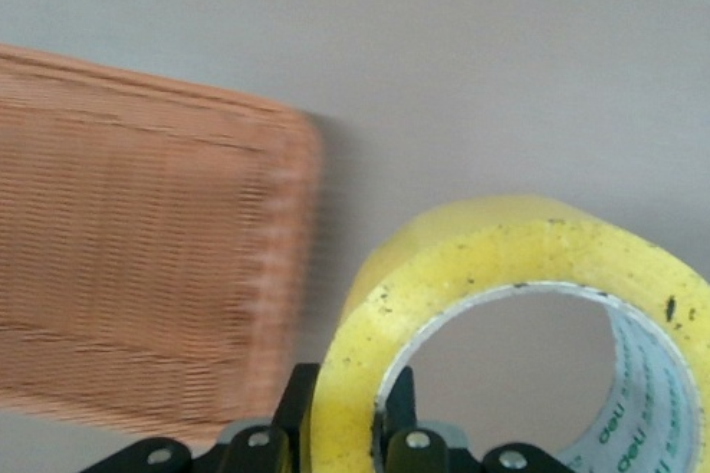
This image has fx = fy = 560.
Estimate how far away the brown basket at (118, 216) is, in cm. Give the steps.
True size ≈ 24.2 cm
Edges: (64, 418), (128, 73)
Apparent size = √((128 - 64)² + (418 - 73)²) = 351 px
Depth = focal length · true size / apparent size = 560 · 24.2 / 351 = 38.6 cm
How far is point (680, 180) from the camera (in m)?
0.442
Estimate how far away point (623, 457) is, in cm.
15.8
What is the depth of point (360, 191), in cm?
43.4
